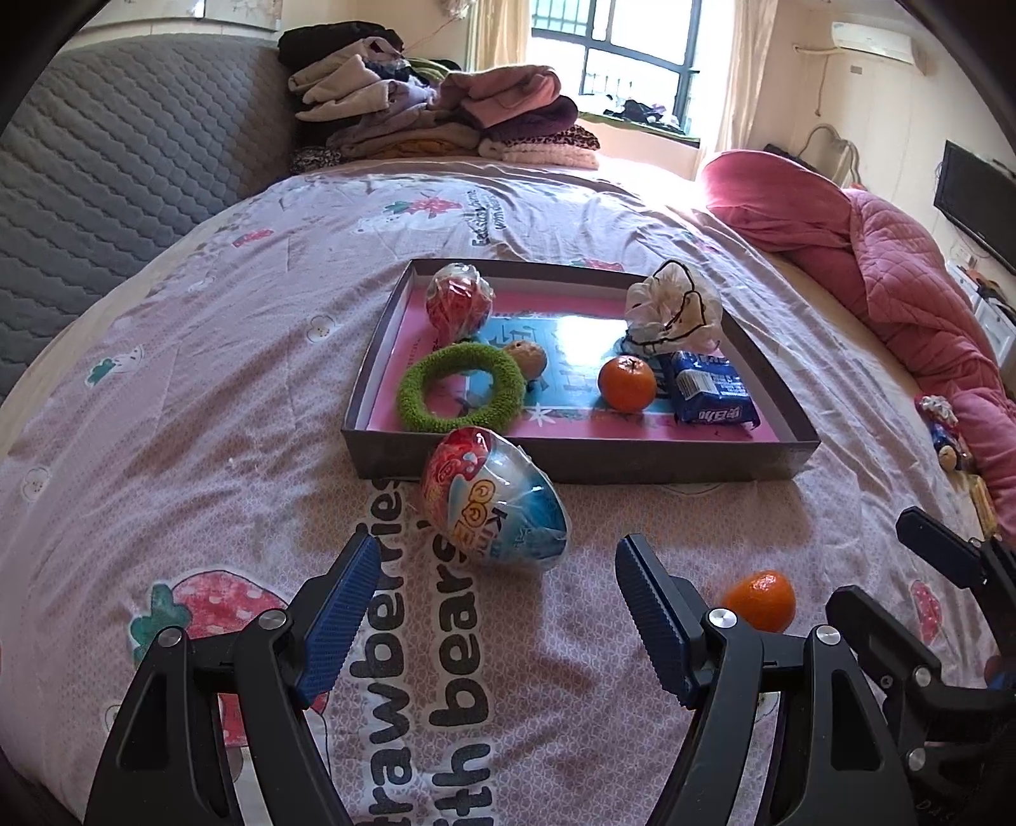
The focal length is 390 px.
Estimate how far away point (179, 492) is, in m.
0.175
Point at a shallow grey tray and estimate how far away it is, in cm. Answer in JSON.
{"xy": [572, 459], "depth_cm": 19.9}
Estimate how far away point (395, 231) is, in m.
0.447
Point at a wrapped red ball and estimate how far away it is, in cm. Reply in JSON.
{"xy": [459, 307], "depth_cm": 26.3}
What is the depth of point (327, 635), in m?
0.073
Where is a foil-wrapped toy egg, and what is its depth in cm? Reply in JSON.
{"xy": [496, 502], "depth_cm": 14.4}
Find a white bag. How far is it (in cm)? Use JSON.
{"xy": [674, 313], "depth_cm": 29.8}
